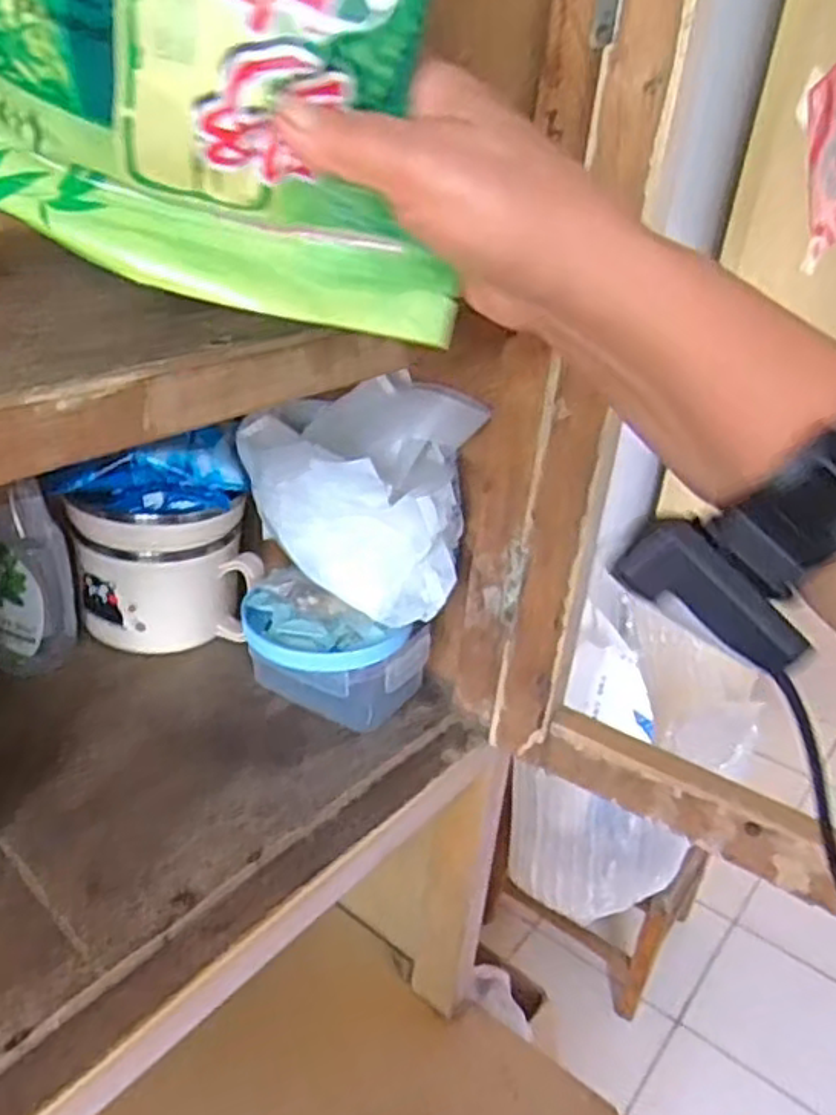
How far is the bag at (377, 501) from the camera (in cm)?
60.1
